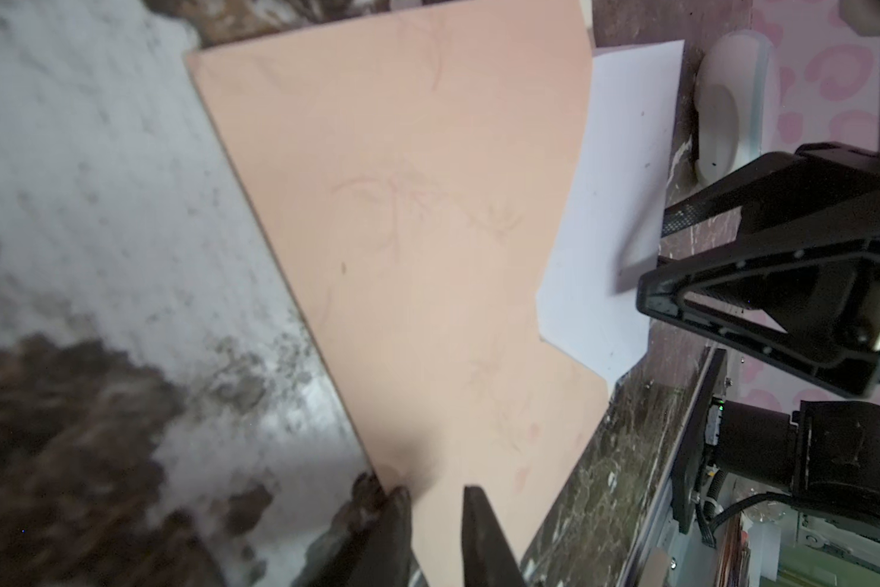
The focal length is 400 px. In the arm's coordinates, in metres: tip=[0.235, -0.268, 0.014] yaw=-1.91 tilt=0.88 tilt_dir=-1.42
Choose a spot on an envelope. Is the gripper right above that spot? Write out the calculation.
Envelope: pixel (410, 246)
Spot straight below the gripper: (410, 499)
Offset right in the picture ≈ -0.001 m
Offset up in the picture ≈ 0.058 m
Picture right, in the arm's axes = (cos(yaw), sin(yaw)) = (cos(-1.91), sin(-1.91)) = (-0.333, -0.943)
Picture up, in the arm's axes = (-sin(yaw), cos(yaw)) = (0.943, -0.333)
Move = offset right * picture right + offset up * picture up = -0.001 * (-0.333, -0.943) + 0.058 * (0.943, -0.333) = (0.055, -0.018) m
Goal = tip + move = (0.235, -0.268) + (0.055, -0.018) = (0.290, -0.286) m
Length of the move = sqrt(0.055^2 + (-0.018)^2) = 0.058 m
Lined up (within 0.02 m)? 0.058 >= 0.02, so no
